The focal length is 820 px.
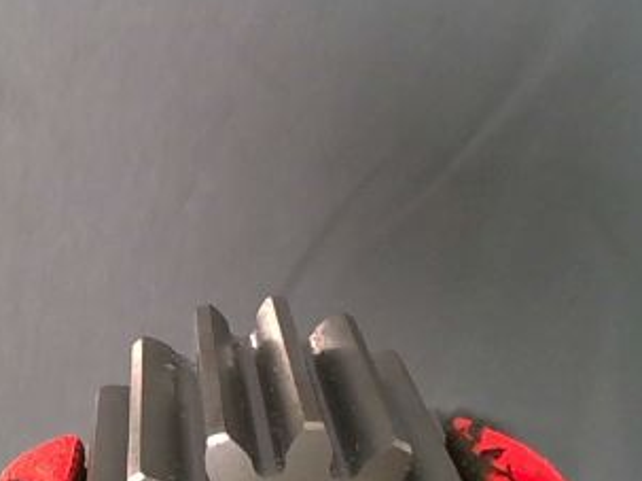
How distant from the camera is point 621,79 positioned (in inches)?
10.76

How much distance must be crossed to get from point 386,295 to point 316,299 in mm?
24

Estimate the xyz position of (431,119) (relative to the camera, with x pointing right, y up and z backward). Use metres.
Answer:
(0.035, 0.039, -0.270)

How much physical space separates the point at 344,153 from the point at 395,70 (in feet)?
0.100

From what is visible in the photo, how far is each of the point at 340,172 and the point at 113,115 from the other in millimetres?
76

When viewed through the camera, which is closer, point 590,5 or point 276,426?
point 276,426

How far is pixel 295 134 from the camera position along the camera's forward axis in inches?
10.46

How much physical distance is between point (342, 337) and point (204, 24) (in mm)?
177

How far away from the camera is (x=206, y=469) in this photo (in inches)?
3.14

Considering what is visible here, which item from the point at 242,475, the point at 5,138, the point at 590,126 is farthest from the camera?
the point at 590,126

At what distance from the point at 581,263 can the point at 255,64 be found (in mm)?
133

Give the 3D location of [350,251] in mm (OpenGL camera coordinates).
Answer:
(9, -4, -282)

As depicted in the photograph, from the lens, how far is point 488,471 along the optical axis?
0.274 feet

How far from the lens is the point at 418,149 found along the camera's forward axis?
27.3 centimetres

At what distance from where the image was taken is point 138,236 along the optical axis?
270 millimetres

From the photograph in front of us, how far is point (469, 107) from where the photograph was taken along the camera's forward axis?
0.271m

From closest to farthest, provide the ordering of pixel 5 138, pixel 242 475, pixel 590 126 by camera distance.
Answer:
pixel 242 475, pixel 5 138, pixel 590 126

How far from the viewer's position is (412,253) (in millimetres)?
285

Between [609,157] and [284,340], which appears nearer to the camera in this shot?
[284,340]

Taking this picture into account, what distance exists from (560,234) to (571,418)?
0.244 feet

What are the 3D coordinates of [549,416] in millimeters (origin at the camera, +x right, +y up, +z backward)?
(84, -65, -316)

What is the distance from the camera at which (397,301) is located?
11.45 inches

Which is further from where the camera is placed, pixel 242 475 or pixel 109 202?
pixel 109 202
